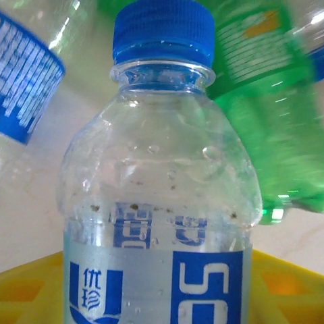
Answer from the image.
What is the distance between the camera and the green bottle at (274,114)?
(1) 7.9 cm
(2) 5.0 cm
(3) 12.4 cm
3
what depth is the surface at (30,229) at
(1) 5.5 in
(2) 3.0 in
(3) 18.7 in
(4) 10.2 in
1
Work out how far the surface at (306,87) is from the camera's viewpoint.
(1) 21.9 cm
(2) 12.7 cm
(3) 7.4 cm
2
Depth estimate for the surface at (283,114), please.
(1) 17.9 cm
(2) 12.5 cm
2
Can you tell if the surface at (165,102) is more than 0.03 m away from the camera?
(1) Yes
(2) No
1
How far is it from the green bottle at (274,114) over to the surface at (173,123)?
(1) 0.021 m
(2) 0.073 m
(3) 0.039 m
2
